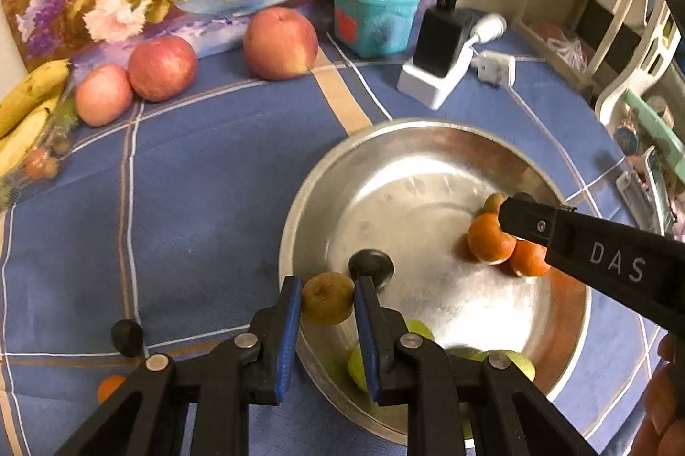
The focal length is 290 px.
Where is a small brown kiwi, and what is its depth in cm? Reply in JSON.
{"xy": [328, 294], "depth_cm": 11.6}
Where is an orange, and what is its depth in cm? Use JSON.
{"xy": [490, 243], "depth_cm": 17.2}
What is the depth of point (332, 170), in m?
0.19
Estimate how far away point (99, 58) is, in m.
0.24
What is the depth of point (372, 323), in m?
0.08
